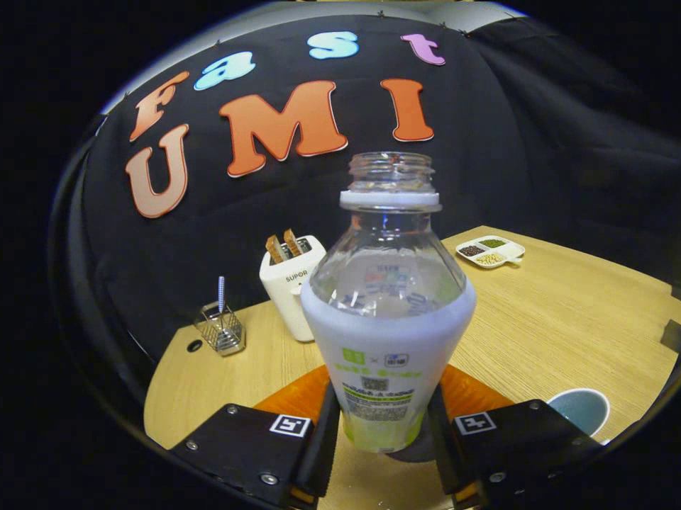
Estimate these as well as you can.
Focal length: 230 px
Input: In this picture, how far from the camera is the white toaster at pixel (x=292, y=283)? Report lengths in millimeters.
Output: 351 millimeters
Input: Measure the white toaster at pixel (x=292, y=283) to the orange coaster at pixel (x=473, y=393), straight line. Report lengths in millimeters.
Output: 305 millimeters
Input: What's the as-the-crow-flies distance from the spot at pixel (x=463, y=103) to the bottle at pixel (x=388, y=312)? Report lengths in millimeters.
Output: 978 millimeters
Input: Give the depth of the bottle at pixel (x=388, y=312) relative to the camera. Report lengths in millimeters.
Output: 62 millimeters
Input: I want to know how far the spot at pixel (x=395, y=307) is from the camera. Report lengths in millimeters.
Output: 63 millimeters
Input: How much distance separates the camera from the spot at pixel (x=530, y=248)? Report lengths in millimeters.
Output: 486 millimeters
